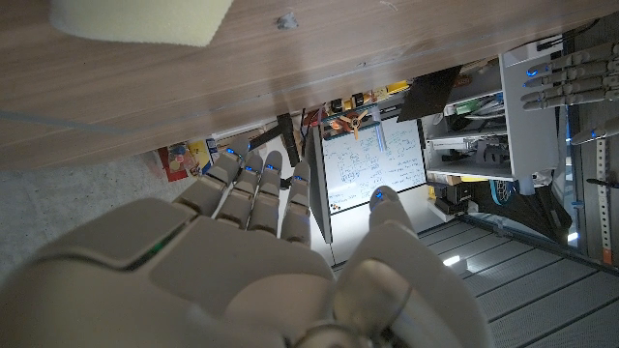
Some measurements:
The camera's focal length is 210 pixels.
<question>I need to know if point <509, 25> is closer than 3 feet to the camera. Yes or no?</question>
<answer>yes</answer>
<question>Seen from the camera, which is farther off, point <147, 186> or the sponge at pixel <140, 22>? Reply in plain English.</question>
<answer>Of point <147, 186> and the sponge at pixel <140, 22>, the one with the larger depth is point <147, 186>.</answer>
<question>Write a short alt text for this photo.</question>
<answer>A robotic hand with blue-tipped fingers in a cluttered workspace, with a whiteboard in the background.</answer>
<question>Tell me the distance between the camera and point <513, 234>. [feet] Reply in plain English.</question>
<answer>As far as I can tell, point <513, 234> is 7.4 feet from the camera.</answer>
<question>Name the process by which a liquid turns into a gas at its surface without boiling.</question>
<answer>The process is called evaporation.</answer>
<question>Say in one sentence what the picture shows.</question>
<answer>The picture shows a tilted close-up of a robotic hand near a wooden surface, with a written-on whiteboard and crowded shelves behind it.</answer>
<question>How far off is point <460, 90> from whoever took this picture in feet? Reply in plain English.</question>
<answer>Point <460, 90> lies at roughly 7.3 feet from the camera.</answer>
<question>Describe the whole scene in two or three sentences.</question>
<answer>A pale robotic hand with blue-tipped fingers reaches out beneath the edge of a wooden surface, which appears along the top of the tilted view, with a yellow object resting on it. Behind it are a whiteboard covered in handwriting, shelves holding assorted items and a speckled floor. More robotic fingers with blue tips are visible at the right edge.</answer>
